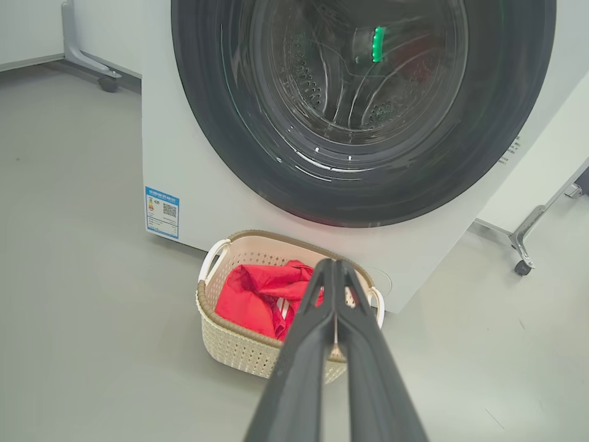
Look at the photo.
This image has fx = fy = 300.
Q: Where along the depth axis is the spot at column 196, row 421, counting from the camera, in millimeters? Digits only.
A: 411
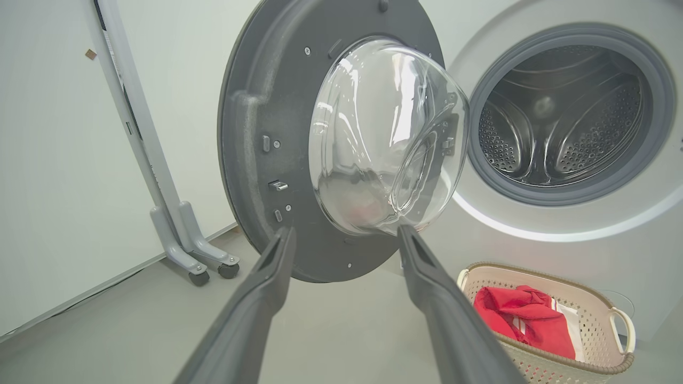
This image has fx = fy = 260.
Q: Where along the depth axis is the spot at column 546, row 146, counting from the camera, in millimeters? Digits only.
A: 549
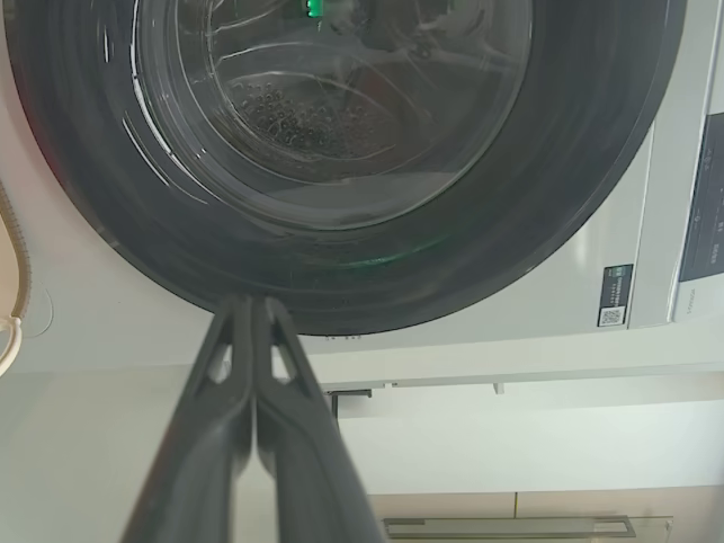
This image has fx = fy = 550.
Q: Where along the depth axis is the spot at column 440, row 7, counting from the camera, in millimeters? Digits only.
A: 454
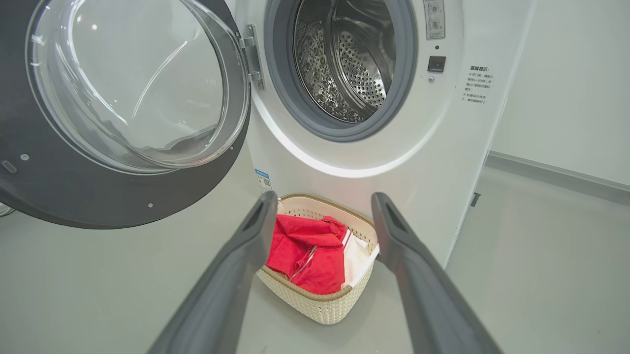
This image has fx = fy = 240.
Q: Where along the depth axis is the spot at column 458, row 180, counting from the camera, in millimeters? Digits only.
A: 394
